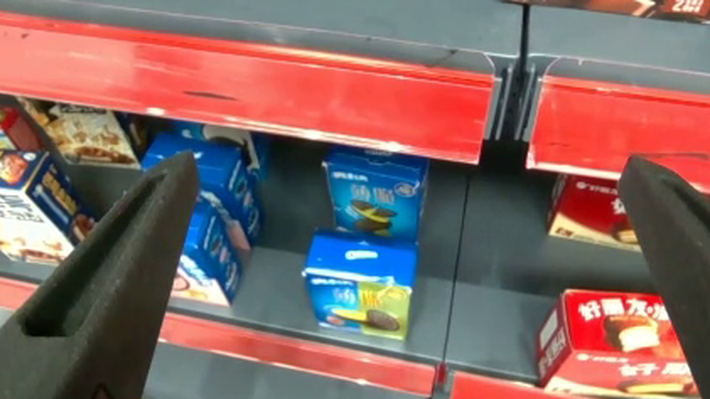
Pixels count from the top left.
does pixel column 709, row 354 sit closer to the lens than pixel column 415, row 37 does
yes
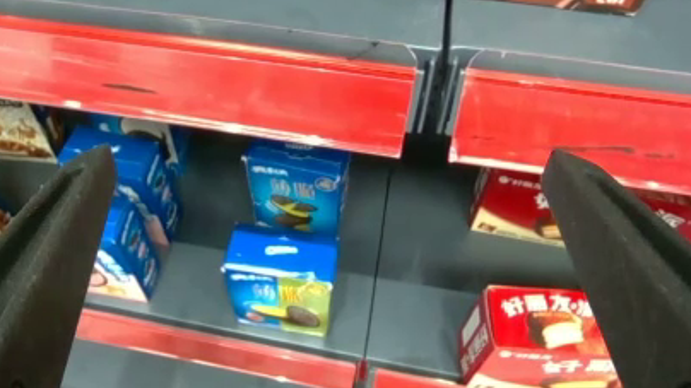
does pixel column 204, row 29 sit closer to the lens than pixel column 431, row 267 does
yes
